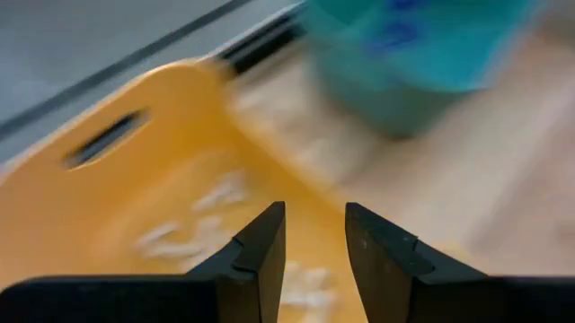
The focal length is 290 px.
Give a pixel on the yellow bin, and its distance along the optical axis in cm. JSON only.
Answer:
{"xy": [135, 187], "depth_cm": 20.5}

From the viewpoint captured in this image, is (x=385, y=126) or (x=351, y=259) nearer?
(x=351, y=259)

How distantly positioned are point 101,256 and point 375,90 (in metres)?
0.213

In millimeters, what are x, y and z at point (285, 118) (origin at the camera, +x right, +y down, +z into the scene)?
(-4, -38, 247)

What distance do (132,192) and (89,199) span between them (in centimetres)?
2.8

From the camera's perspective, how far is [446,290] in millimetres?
49

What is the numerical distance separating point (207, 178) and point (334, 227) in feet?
0.326

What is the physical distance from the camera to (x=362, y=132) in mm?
241

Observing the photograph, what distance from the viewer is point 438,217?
0.688ft

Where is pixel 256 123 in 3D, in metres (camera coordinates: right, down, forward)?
(-0.028, -0.034, 0.246)

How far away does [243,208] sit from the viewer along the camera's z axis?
208 millimetres

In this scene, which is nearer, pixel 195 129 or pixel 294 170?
pixel 294 170

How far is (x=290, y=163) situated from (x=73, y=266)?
0.139 m

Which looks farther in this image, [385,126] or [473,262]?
[385,126]

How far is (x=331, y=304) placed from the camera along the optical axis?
7.20 inches

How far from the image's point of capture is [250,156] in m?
0.221

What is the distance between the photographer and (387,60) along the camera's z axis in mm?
170

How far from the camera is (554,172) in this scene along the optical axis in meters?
0.224
